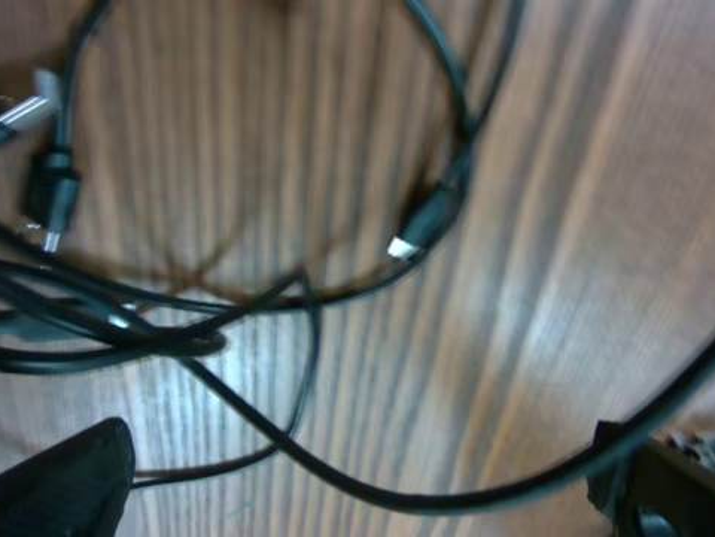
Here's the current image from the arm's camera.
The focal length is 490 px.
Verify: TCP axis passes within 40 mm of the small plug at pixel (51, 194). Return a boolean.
False
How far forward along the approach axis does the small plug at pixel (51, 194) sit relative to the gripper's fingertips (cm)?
5.5
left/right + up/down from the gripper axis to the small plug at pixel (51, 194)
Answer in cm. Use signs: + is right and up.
-8.7, 3.5
